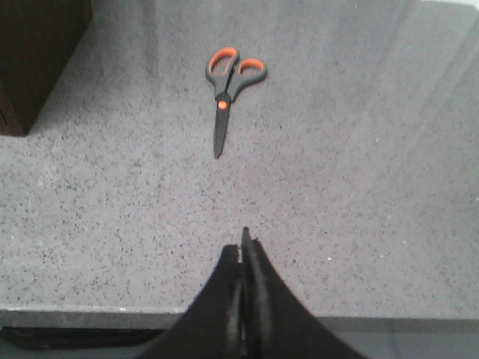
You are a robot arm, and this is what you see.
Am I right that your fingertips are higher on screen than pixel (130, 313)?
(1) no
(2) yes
2
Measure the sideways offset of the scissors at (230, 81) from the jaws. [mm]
Left by 15 millimetres.
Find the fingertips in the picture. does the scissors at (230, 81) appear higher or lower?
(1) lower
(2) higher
2
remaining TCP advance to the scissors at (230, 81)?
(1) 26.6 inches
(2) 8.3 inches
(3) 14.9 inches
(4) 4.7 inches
3
